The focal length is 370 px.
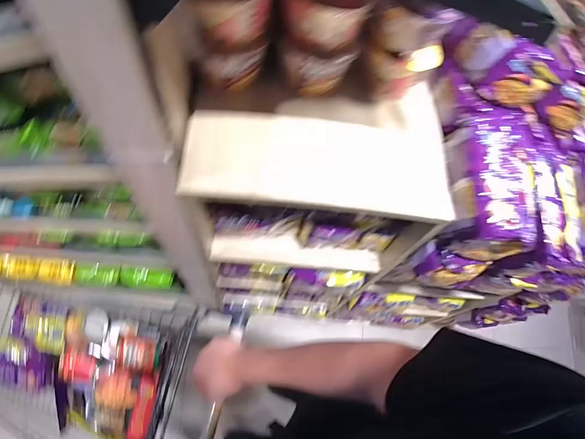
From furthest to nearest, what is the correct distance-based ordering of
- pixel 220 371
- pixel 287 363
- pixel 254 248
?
pixel 254 248, pixel 220 371, pixel 287 363

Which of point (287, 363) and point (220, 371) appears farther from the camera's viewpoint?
point (220, 371)

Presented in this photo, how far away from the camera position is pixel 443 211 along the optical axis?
0.584m

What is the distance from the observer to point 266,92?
24.06 inches

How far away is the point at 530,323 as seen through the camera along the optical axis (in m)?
1.001

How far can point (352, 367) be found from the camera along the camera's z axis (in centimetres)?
42.7

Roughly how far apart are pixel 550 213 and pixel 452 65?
0.961ft

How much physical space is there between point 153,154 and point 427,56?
0.479 metres

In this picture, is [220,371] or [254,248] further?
[254,248]

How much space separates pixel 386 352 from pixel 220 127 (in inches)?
16.25

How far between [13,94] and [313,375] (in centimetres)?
61.7

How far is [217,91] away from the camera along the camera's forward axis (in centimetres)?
58.5

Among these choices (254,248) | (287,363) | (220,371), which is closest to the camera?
(287,363)

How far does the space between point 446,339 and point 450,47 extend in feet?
1.601

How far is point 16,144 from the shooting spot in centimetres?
50.6

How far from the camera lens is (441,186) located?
593 millimetres

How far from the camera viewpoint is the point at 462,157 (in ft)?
1.877

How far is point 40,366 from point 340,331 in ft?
3.927

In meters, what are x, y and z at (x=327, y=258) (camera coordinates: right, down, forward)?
(0.083, 0.090, 0.872)

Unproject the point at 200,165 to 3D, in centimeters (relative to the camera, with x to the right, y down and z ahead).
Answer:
(-13.8, -8.5, 55.1)

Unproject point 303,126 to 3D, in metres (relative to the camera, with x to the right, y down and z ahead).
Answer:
(0.021, -0.154, 0.600)

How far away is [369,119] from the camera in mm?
639
